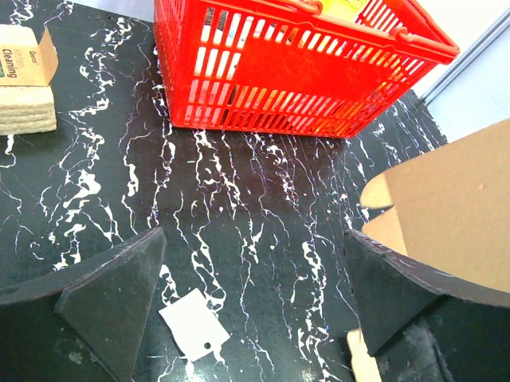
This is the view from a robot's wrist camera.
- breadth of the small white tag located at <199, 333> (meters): 0.049
